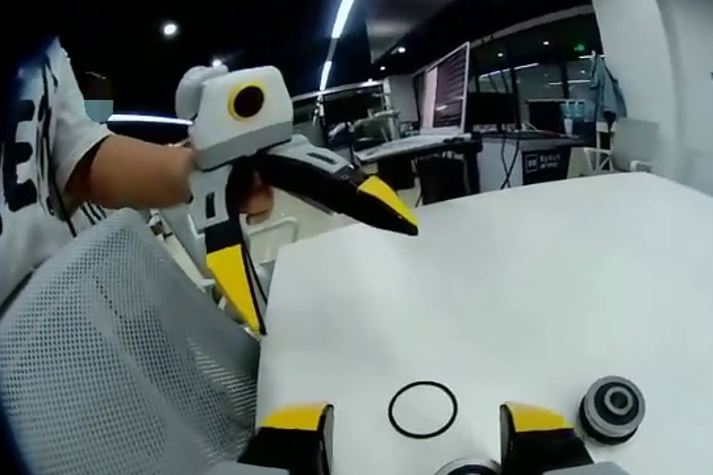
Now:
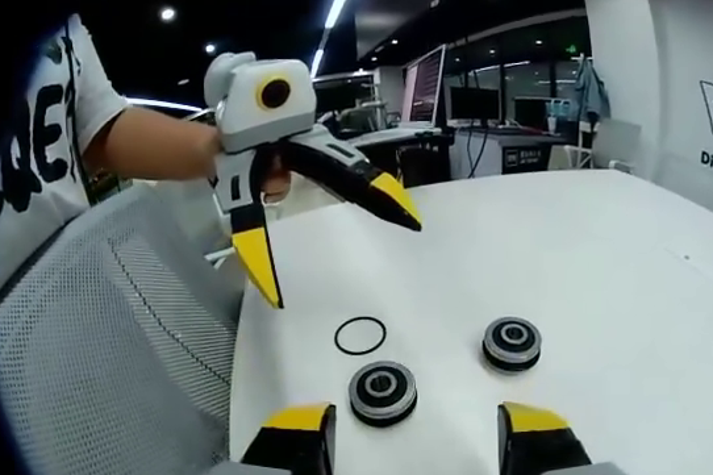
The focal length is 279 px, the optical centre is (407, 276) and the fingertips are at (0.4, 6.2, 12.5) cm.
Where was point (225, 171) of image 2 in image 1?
[200, 189]
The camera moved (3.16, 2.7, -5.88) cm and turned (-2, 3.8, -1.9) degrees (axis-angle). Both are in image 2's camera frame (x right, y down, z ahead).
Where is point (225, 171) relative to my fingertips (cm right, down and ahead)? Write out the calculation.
Match in image 1: (200, 189)
Lens distortion: too large to triangulate
Estimated depth ≈ 15.7 cm
Right of the camera ≈ -13.0 cm
Down from the camera ≈ -7.4 cm
From the fingertips = (right, down, depth) - fingertips = (-13.0, -7.4, 15.7) - (0.4, 6.2, 12.5) = (-13.4, -13.6, 3.2) cm
Between the fingers? no
